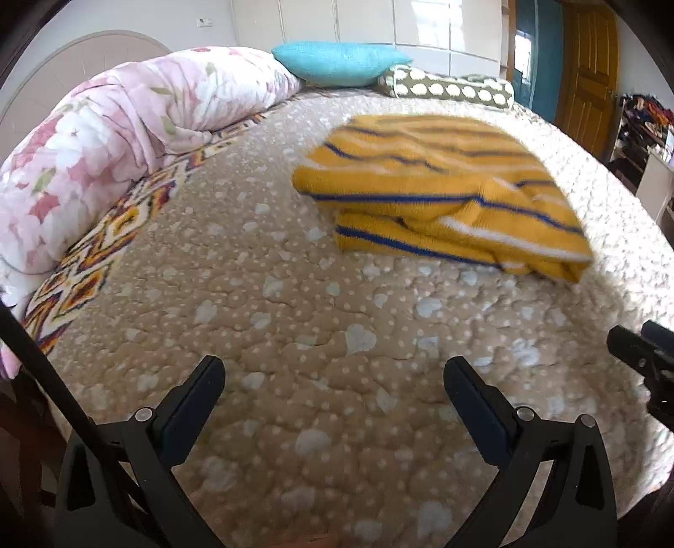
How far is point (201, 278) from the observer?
17.1 centimetres

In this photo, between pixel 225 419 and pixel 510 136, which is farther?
pixel 510 136

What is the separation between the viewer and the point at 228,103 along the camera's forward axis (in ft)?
1.419

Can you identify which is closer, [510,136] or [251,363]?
[251,363]

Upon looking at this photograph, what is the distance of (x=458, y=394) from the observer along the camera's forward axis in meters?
0.089

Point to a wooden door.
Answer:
(585, 71)

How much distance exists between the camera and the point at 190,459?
0.284ft

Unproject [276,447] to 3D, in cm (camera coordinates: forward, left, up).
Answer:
(9.4, 2.5, -7.1)

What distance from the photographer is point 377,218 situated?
16.0 cm

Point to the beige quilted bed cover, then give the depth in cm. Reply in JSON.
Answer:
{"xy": [294, 337], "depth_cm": 13.5}

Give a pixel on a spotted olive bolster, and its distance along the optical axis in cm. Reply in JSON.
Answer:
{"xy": [446, 88], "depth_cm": 53.0}

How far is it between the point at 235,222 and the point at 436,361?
0.193 meters

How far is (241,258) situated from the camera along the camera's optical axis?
0.182 m

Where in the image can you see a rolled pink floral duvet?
(105, 147)

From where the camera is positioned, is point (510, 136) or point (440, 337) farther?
point (510, 136)

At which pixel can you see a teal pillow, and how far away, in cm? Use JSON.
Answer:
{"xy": [337, 60], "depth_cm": 54.9}

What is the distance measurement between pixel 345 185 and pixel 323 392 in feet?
0.359

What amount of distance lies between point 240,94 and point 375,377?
0.622 metres

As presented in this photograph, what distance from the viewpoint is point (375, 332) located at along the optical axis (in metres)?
0.134

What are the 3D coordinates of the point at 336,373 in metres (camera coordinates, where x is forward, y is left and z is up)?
(0.119, -0.001, -0.044)

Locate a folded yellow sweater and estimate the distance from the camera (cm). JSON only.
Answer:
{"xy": [442, 194], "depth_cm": 13.2}

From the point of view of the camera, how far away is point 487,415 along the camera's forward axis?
6.6 cm

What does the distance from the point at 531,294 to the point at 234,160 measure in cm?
37.2
